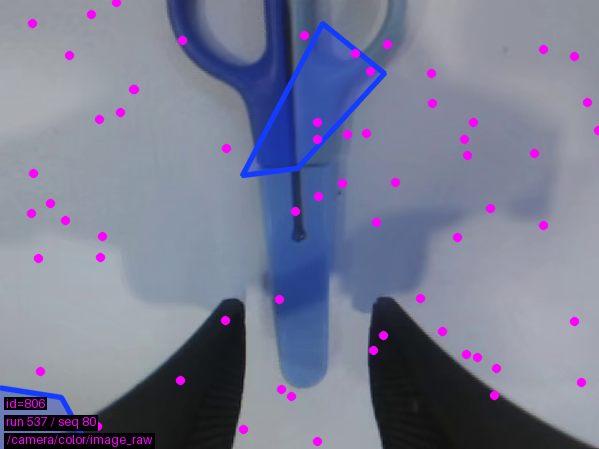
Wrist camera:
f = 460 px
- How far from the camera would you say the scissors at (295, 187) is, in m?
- 0.116 m.
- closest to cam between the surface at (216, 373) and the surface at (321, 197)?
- The surface at (216, 373).
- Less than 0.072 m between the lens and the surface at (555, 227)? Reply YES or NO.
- NO.
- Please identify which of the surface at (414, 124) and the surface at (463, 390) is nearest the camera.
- The surface at (463, 390).
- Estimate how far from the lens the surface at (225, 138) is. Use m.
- 0.119 m.
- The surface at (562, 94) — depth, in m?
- 0.119 m.
